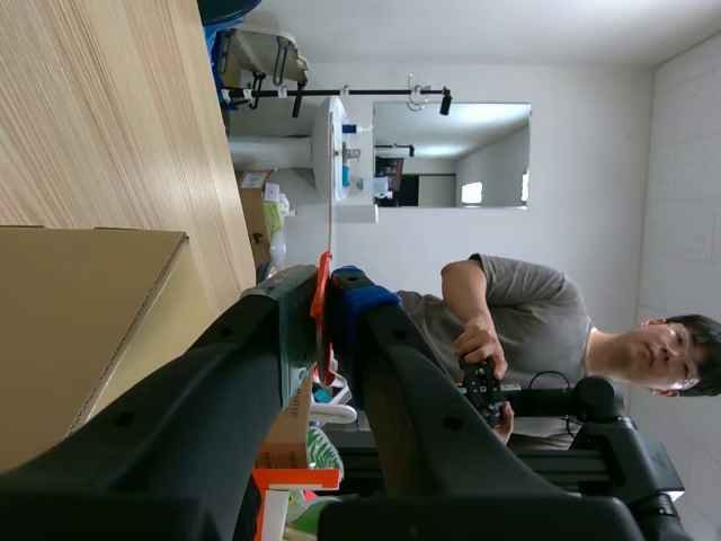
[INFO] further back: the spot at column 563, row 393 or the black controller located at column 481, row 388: the spot at column 563, row 393
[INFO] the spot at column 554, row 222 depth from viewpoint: 249.7 cm
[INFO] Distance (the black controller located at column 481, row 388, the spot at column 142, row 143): 54.2 cm
